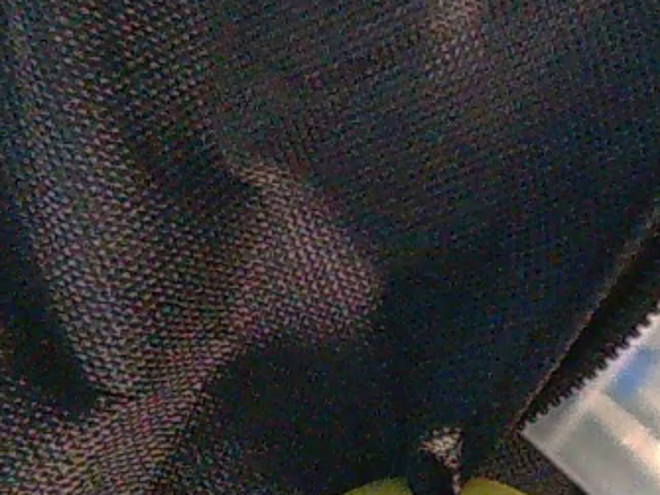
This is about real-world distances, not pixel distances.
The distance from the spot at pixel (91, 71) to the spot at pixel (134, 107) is 6 mm.
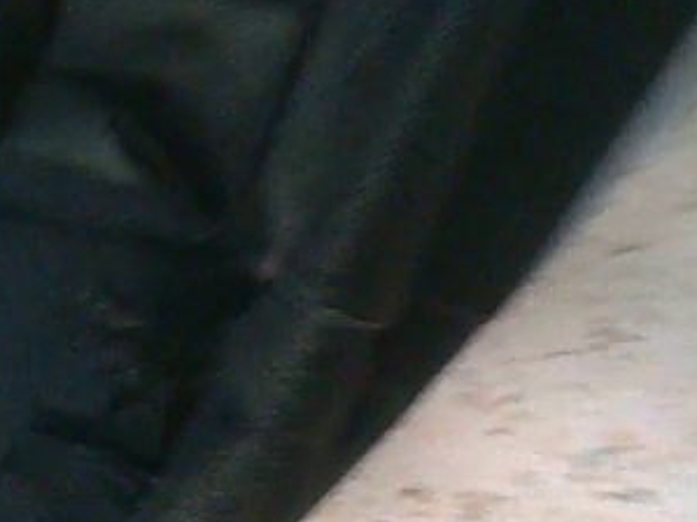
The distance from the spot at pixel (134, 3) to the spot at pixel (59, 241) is 56 mm.
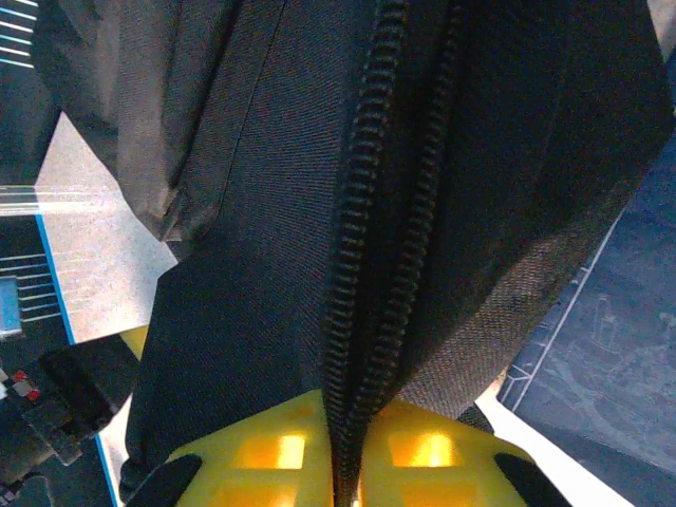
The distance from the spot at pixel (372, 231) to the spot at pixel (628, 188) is 96 mm.
